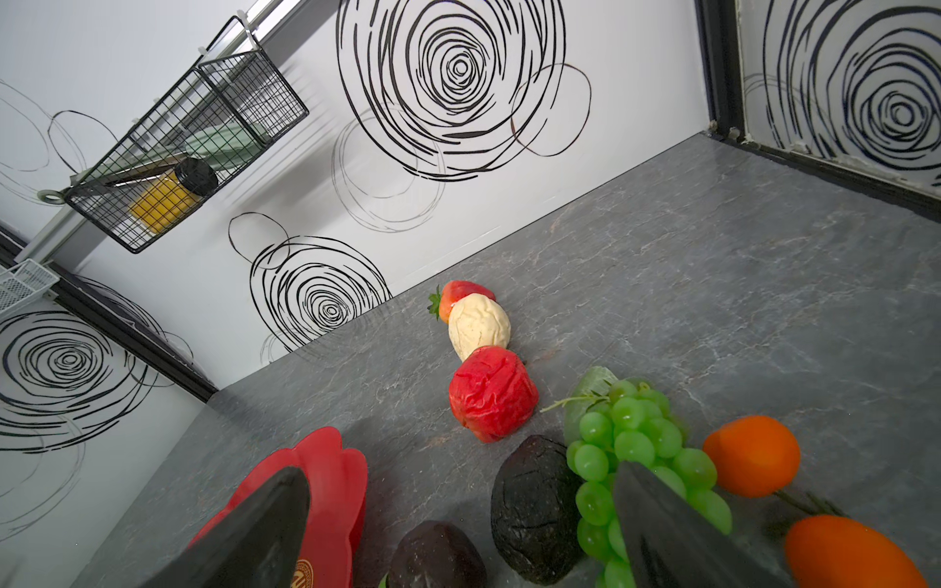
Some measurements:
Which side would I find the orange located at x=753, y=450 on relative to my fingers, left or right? right
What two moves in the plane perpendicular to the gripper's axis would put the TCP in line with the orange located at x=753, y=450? 14.5 cm right / 5.0 cm down
